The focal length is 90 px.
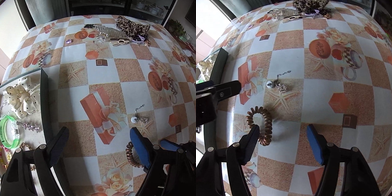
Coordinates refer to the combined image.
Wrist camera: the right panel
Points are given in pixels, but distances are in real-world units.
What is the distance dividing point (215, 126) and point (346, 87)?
28.3cm

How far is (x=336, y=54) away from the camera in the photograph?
0.146 metres

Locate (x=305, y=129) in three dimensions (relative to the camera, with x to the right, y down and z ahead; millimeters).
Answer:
(17, 45, 126)

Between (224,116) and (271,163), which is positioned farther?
(224,116)

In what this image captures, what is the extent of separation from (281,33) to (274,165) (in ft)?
0.889

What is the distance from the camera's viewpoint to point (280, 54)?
0.165 metres

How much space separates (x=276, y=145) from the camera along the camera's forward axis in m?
0.127

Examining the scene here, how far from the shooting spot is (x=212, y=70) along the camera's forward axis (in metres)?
0.153

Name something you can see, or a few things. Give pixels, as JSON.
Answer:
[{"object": "coppery spiral tie", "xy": [261, 124]}, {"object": "silver chain", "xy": [278, 84]}]

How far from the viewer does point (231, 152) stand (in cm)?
5.3

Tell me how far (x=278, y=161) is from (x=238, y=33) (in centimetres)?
38.6

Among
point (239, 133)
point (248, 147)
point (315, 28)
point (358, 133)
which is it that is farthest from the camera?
point (315, 28)

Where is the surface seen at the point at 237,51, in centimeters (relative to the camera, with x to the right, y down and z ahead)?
(-15.2, -13.3, 19.8)

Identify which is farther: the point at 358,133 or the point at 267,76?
the point at 267,76

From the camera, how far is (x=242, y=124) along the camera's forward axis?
0.144 m

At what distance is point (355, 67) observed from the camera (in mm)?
134

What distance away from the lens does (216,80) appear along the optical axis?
0.556 feet

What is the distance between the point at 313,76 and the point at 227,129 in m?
0.193
